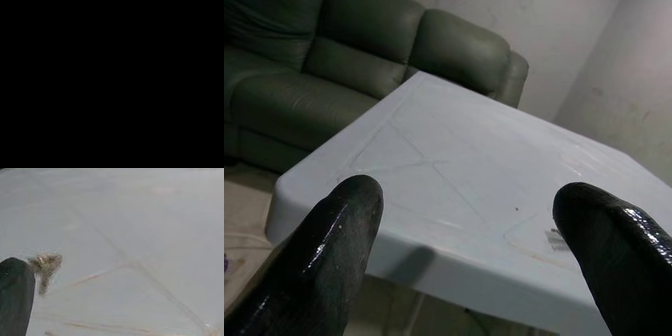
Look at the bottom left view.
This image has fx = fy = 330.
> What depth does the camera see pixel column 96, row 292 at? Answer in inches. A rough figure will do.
That's 10 in.
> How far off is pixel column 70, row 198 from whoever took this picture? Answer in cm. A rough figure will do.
I'd estimate 51 cm.
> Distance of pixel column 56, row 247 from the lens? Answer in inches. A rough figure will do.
Its depth is about 13 in.
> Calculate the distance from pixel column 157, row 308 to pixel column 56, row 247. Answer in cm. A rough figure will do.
About 14 cm apart.
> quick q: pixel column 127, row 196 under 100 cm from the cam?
yes
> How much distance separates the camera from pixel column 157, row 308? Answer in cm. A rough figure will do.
It's about 23 cm away.
